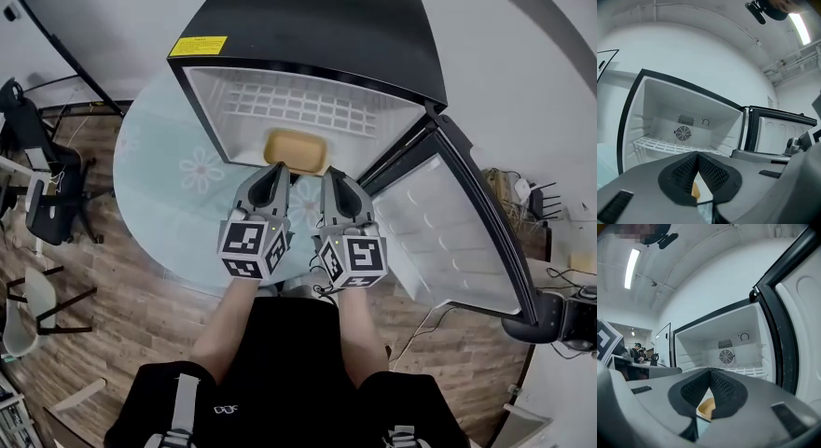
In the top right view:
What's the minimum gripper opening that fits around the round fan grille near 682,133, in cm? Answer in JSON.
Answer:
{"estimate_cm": 8.4}
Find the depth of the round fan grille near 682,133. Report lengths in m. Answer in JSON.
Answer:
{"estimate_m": 0.370}
